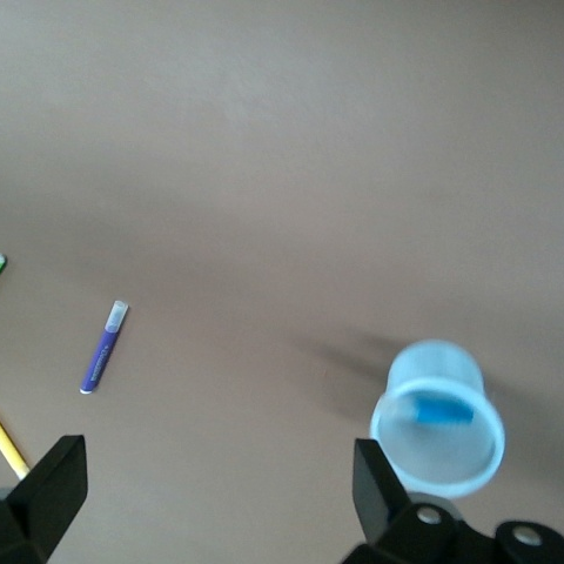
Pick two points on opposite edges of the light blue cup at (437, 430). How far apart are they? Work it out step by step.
Real span ≈ 12.7 cm
Edge pixels: (404, 349), (463, 494)
Span in the image = sqrt((463 - 404)^2 + (494 - 349)^2) = 157 px
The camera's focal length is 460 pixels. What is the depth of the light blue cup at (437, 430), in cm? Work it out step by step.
Depth = focal length * real span / span in the image = 460 * 12.7 / 157 = 37.2 cm
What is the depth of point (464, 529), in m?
0.105
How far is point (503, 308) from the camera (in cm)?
37.9
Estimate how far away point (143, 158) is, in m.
0.473
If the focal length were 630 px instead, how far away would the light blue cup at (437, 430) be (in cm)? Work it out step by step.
Depth = focal length * real span / span in the image = 630 * 12.7 / 157 = 51.0 cm
